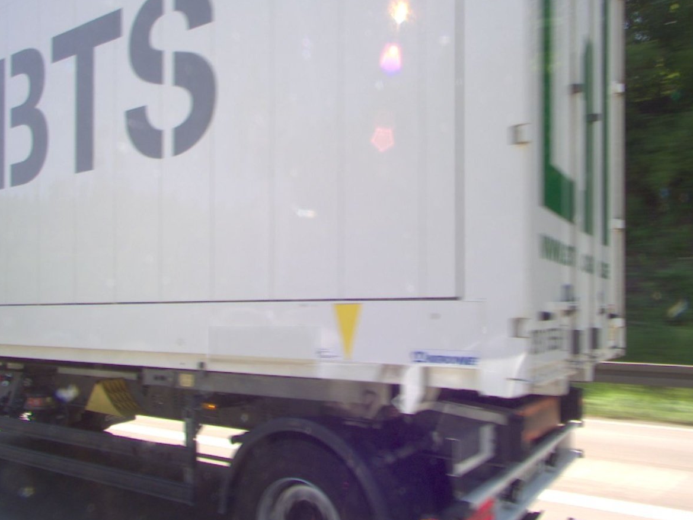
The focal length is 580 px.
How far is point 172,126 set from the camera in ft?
10.7

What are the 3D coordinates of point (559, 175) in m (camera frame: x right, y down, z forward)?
(0.78, -0.29, 2.14)

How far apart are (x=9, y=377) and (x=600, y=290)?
4.44 m

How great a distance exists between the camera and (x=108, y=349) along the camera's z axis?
3453 millimetres

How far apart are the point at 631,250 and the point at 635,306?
182 millimetres

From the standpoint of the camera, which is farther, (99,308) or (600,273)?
(99,308)

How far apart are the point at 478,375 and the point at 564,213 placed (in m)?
0.66

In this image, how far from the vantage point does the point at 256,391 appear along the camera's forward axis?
9.45 ft

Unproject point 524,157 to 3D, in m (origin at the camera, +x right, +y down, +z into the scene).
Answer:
(0.67, -0.37, 2.20)

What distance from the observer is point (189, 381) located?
392 cm

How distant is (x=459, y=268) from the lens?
7.53 ft

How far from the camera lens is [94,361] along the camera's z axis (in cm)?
361

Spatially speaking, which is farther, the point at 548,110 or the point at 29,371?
the point at 29,371

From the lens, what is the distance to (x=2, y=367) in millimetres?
5252

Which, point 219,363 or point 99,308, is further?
point 99,308

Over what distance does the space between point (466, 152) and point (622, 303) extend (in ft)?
2.68

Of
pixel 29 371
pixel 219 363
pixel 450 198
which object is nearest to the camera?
pixel 450 198

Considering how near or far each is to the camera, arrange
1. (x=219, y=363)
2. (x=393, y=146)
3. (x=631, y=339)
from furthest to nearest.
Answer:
(x=219, y=363) → (x=393, y=146) → (x=631, y=339)

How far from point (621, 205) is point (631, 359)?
509 mm

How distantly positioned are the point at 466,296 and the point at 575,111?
29.8 inches

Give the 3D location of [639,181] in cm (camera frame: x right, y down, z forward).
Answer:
(100, -25, 197)

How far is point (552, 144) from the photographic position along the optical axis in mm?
2163

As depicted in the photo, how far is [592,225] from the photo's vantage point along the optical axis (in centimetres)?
205
